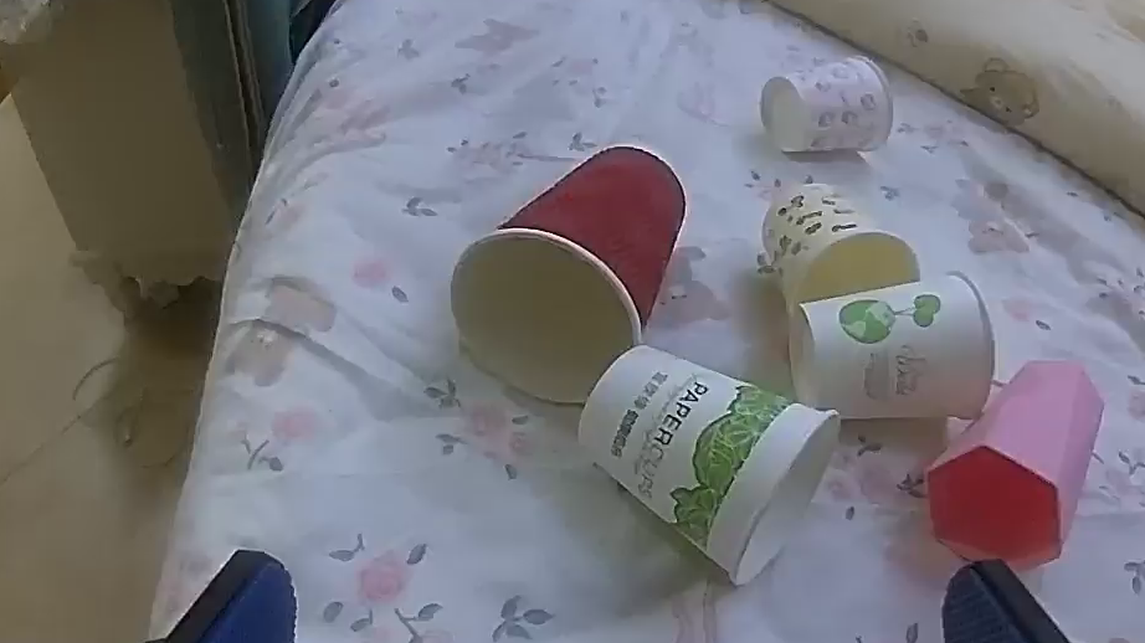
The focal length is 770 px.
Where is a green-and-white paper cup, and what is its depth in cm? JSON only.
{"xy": [704, 457], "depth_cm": 25.6}
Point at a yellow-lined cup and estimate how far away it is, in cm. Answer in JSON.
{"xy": [830, 240], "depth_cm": 33.6}
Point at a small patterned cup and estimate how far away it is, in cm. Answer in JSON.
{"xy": [823, 108], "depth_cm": 46.2}
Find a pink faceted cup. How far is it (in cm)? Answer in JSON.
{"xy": [1015, 463], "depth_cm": 26.2}
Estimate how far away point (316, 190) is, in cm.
38.8
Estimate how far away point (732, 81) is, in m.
0.55
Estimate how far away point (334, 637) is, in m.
0.24
